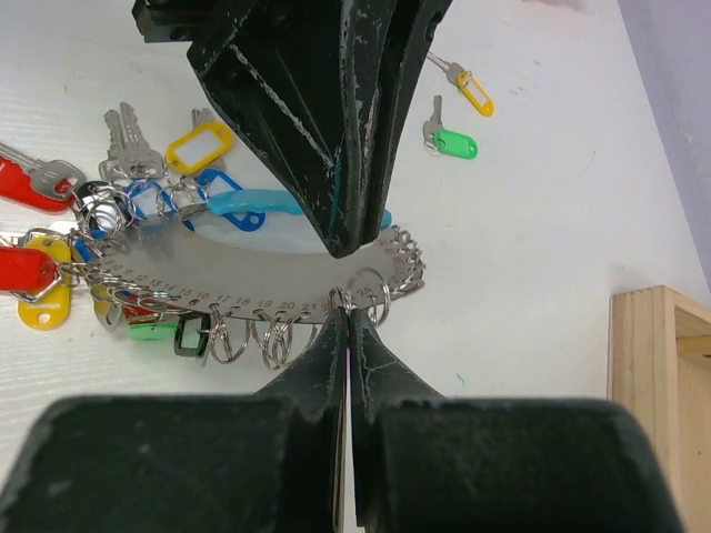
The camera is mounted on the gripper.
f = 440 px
Query: What is the direct line distance between the spot at pixel column 70, row 22 and the grey curved plate seen at column 222, row 274? Give it in centimetres.
Result: Straight line: 19.9 cm.
Query: Estimate, in the real 3D scene, the distance from the spot at pixel column 668, row 436 to the spot at pixel column 23, row 192. Give it in centimetres.
Result: roughly 46.2 cm
Query: How far from the camera would you say the grey curved plate seen at column 222, row 274 is? Give it in centimetres.
Result: 20.6 cm from the camera.
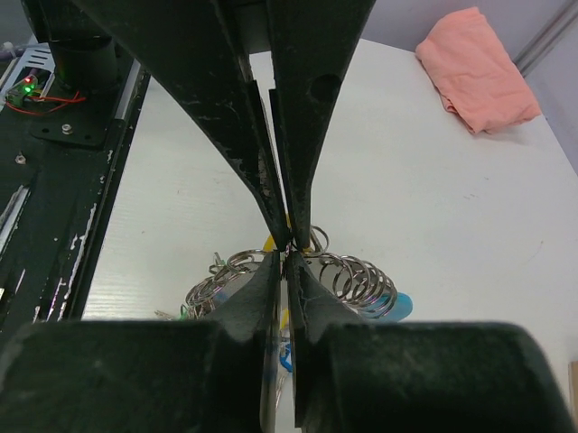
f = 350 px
Query: What is the direct line distance between the spot at pixel column 11, row 298 and the spot at pixel column 398, row 120? Give it in centimetres.
Result: Straight line: 51.5 cm.
Query: Estimate, in the real 3D scene, the distance from the spot at pixel column 284, row 212 to the spot at pixel column 433, row 285. Give it in centimetres.
Result: roughly 33.1 cm
Query: How far from the camera would you say the spot at pixel column 259, row 181 is? Give it in centimetres.
Result: 10.9 cm from the camera.
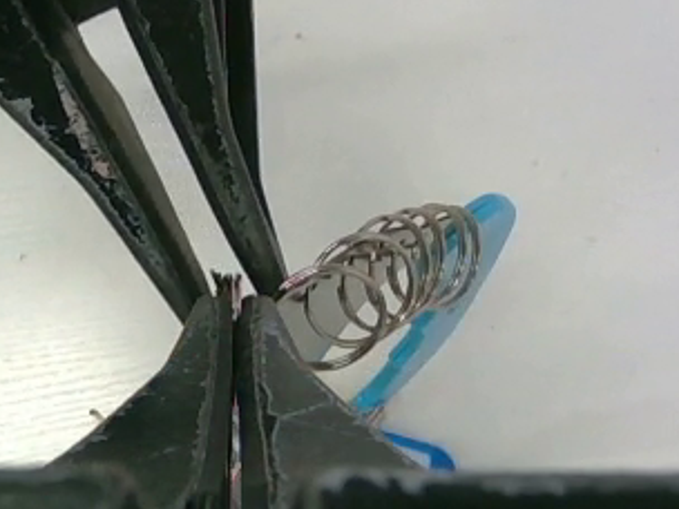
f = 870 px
Query: What is the direct line distance between the spot at pixel column 510, row 65 and the spot at pixel column 584, row 65? Give it in centimetres.
Result: Straight line: 3.5 cm.
Query: Estimate, in the real 3D scene, the distance from the spot at pixel column 539, row 380 to the spot at pixel column 555, row 306. Give it in centimetres.
Result: roughly 3.3 cm
Query: How far from the camera would you say the spot at pixel column 555, row 306 is? Give it in centimetres.
Result: 37.8 cm from the camera.
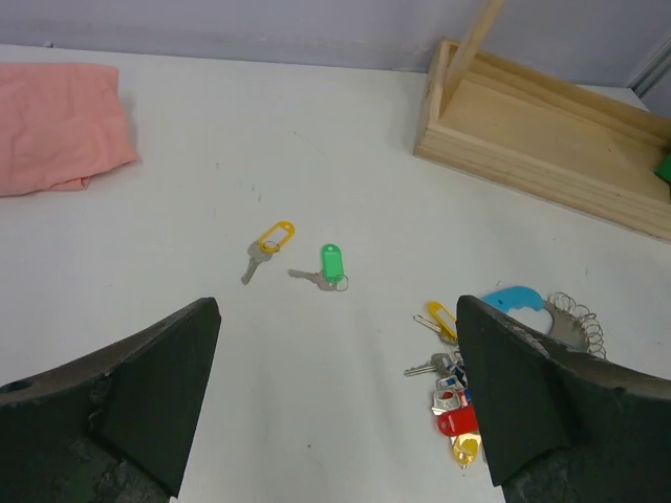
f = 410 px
Query: What is the direct line distance between the green-headed key seen at column 327, row 268 and the yellow-headed key seen at column 268, row 243? Give it in centimetres.
Result: Straight line: 6.8 cm.
Query: Estimate, in the real 3D scene, the distance from the spot at pixel column 103, row 310 to the pink cloth seen at column 58, row 124. Give it in centimetres.
Result: roughly 20.2 cm
Query: How far from the camera would you say the green-headed key seen at column 327, row 268 is? Give it in centimetres.
Result: 43.3 cm from the camera.
